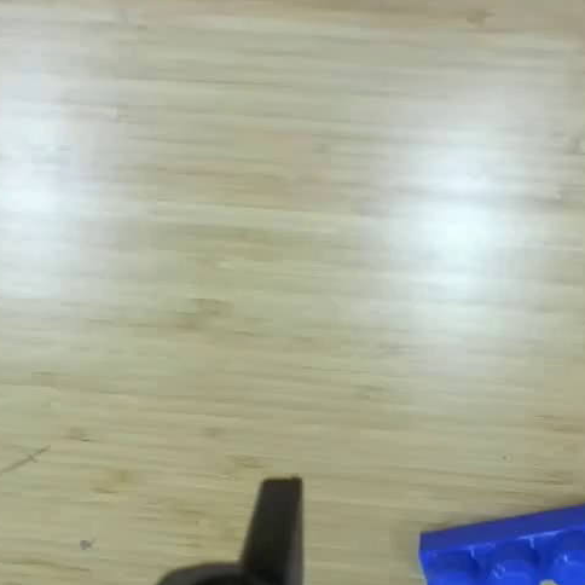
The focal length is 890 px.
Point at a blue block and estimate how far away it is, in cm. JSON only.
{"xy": [543, 548], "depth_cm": 45.3}
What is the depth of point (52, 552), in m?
0.513
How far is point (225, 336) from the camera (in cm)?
43.7
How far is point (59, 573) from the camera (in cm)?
52.0
